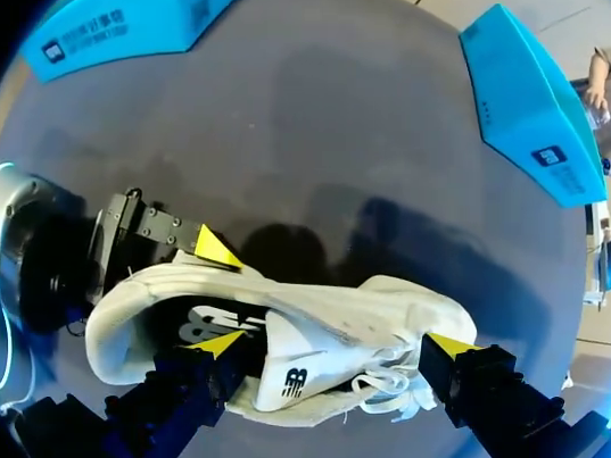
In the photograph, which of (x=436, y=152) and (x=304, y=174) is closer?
(x=304, y=174)

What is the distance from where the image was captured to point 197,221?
18.9 cm

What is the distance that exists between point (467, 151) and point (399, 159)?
0.118 metres

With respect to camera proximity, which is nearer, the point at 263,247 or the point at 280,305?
the point at 280,305

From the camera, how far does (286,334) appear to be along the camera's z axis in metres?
0.100

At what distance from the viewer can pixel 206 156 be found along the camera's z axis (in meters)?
0.196

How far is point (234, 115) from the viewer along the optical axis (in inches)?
8.04

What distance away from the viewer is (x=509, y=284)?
0.801ft

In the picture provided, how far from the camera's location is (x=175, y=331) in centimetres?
13.5

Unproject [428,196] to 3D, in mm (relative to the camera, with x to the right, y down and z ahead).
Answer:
(130, -38, 230)

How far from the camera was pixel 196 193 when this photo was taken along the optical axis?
0.627 feet

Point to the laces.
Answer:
[394,389]

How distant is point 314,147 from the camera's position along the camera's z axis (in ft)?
0.701

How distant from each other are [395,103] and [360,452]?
41.6 centimetres

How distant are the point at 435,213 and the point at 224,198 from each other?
21.0 cm

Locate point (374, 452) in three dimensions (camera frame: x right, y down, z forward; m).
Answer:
(0.074, 0.271, 0.185)

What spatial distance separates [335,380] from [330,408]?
16 mm

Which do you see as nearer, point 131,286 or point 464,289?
point 131,286
